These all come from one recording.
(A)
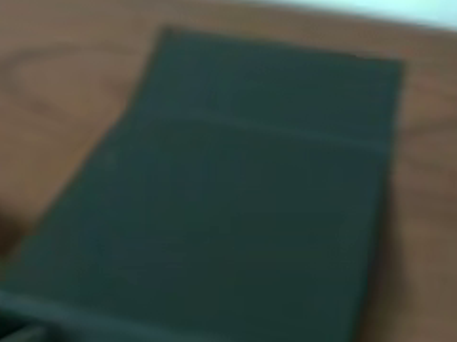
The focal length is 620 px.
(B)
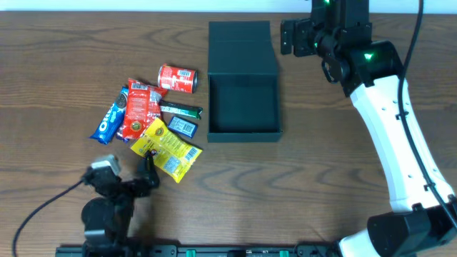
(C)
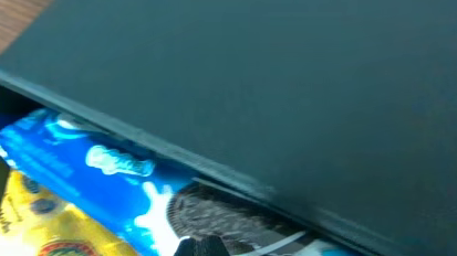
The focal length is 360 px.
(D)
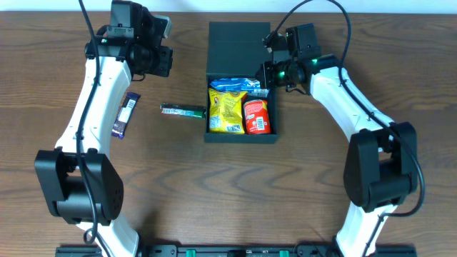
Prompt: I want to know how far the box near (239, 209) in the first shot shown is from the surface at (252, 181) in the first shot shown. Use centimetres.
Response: 2.8cm

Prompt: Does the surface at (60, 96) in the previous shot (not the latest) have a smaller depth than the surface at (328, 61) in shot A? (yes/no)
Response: Yes

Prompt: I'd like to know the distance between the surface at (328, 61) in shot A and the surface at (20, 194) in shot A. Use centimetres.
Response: 24.6cm

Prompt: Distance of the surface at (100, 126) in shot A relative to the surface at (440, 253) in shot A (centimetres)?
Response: 26.9cm

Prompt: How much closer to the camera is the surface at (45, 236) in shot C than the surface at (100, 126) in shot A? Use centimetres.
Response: 34.7cm

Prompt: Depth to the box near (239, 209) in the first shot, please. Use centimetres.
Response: 39.9cm

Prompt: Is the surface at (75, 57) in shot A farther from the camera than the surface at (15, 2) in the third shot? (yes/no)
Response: Yes

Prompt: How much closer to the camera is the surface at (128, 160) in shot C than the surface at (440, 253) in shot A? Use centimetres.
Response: 26.2cm

